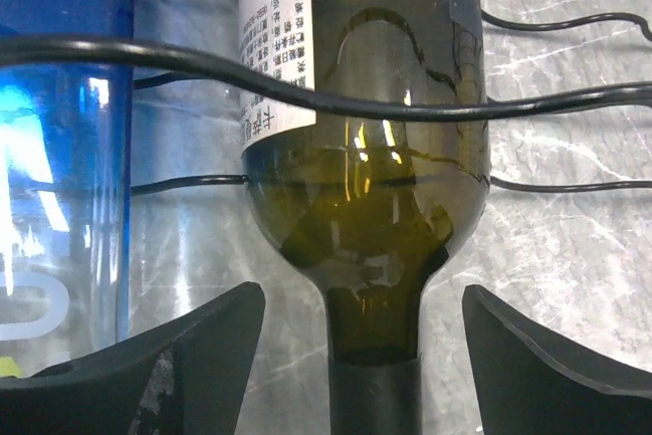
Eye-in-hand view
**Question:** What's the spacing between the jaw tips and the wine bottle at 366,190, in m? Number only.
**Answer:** 0.056

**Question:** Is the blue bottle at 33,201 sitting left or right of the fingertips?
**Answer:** left

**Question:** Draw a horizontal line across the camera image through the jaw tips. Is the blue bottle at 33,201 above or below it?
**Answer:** above

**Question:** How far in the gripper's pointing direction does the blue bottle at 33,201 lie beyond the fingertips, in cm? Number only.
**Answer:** 2.5

